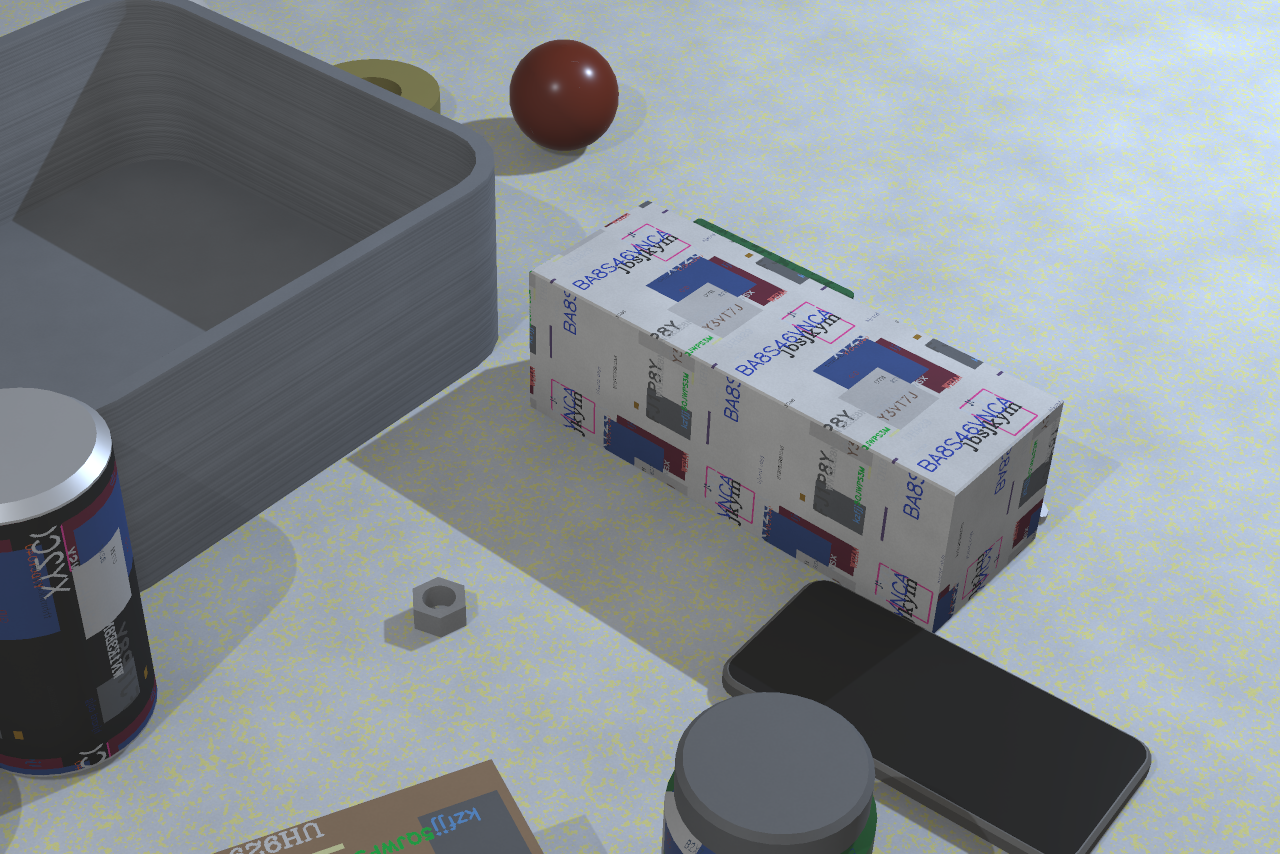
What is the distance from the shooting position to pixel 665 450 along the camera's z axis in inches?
30.64

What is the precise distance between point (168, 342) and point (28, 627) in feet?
0.84

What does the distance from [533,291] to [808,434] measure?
0.455 feet

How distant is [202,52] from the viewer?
915 mm

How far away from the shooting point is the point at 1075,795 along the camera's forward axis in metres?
0.66

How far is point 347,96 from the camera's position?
2.826 ft

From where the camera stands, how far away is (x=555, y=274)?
780mm

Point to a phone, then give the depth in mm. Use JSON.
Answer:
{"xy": [948, 722], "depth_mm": 681}

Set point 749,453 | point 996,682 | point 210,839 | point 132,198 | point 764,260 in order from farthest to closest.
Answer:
point 132,198, point 764,260, point 749,453, point 996,682, point 210,839

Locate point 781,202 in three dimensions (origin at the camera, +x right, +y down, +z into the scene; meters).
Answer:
(0.070, -0.111, 0.959)

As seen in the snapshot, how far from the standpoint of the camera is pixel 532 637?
720 mm

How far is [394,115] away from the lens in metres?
0.85

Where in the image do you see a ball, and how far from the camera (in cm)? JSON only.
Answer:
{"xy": [563, 95], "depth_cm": 95.2}

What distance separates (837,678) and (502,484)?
0.555ft

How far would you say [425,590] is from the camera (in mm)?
723

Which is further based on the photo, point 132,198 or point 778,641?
point 132,198

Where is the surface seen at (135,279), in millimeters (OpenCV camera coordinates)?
(-230, -67, 886)

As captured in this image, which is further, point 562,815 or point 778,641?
point 778,641

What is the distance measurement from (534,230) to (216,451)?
25.1cm
